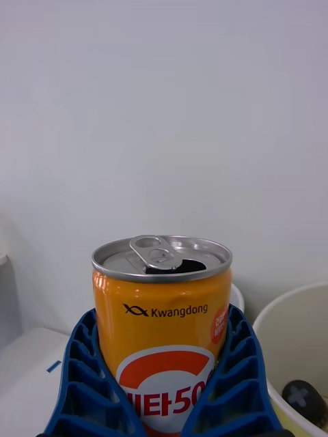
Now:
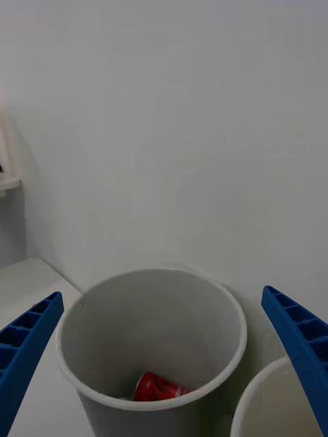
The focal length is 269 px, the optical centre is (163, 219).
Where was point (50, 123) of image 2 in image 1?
[30, 195]
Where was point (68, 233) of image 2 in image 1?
[66, 288]
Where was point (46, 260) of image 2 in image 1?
[47, 324]
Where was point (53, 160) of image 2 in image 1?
[39, 225]
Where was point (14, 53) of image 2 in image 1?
out of view
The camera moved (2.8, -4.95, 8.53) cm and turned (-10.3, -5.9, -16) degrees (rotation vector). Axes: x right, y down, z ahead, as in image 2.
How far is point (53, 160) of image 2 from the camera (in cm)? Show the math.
Same point in image 1: (39, 225)
Lens distortion: small
Corrected for the turn = (39, 225) rotated by (10.3, 5.9, 16) degrees = (78, 147)
Shift in x = 78 - 53 = 25 px
Pixels from centre = 78 - 163 = -85 px
Depth = (focal length · move right - pixels from centre · move ahead) / shift = (269 · 2.8 - (-85) · 8.53) / 25 = (753.2 - (-725.05)) / 25 = 1478.25 / 25 = 59.1 cm
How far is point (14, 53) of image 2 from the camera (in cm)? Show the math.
Same point in image 1: out of view, so can't triangulate
Estimated depth ≈ 59.2 cm
